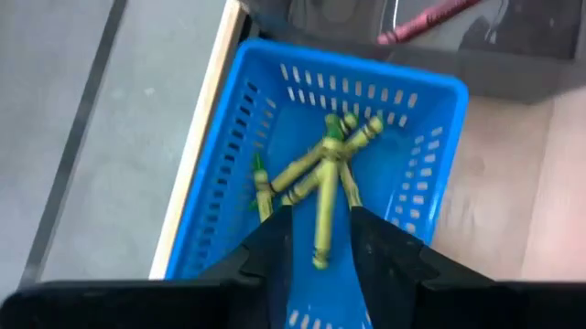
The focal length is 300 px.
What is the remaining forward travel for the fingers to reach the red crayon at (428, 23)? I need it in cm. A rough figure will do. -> 11 cm.
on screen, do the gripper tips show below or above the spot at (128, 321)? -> Above.
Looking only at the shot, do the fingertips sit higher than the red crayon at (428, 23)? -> No.
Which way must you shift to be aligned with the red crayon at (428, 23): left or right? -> Right.
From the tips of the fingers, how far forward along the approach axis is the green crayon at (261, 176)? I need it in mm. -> 73 mm.
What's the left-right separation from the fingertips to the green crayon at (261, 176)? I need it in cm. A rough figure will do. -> 3 cm left.
